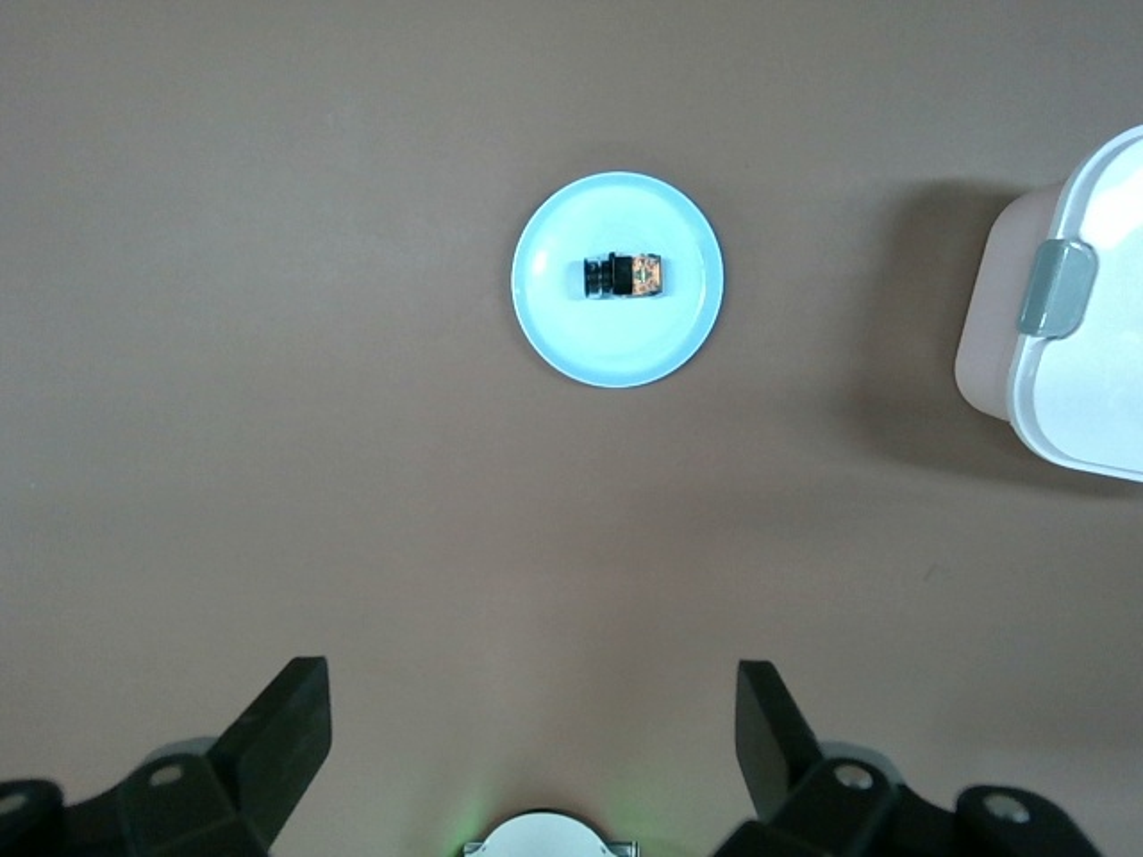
Checking: how far is the blue plate seen at [613, 340] from my camera right now? Give it in cm. 63.0 cm
Please work out how wide the blue plate seen at [613, 340] is. Give it in cm. 18.5 cm
